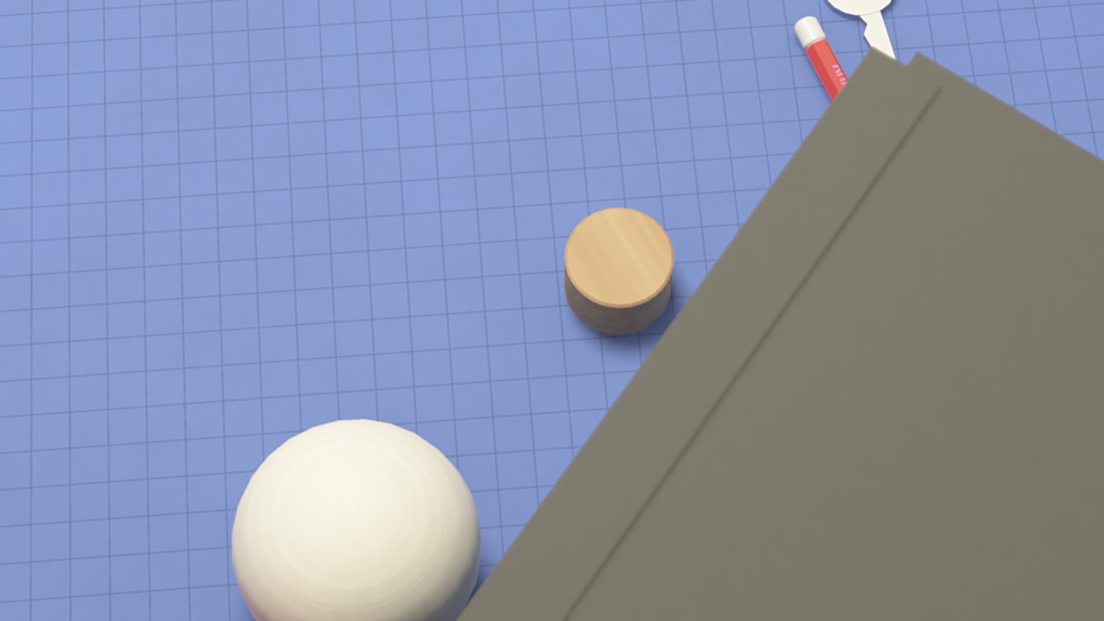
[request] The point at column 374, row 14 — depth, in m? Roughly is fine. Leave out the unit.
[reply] 0.75
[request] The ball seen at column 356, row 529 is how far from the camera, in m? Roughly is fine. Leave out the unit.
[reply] 0.62
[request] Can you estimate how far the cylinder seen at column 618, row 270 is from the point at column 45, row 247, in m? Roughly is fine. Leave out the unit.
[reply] 0.17
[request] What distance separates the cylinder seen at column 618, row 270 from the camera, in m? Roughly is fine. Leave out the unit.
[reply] 0.70
